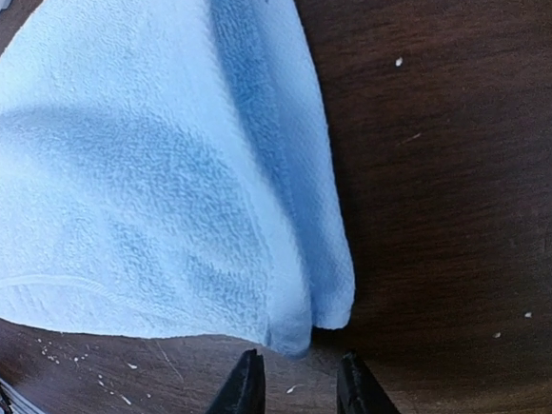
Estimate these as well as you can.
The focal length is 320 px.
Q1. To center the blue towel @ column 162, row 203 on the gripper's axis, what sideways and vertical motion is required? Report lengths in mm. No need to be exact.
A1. 46 left / 43 up

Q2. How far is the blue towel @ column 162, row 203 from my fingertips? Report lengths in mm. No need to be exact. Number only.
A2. 69

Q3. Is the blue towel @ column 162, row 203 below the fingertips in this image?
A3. no

